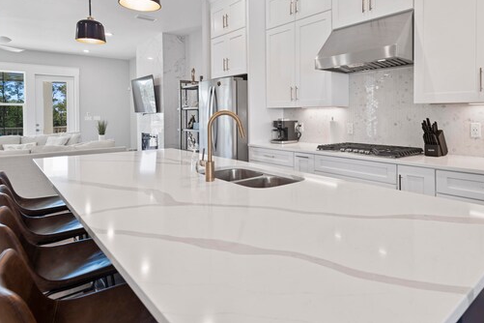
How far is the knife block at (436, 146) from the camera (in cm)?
252.9
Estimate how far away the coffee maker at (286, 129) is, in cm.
377.3
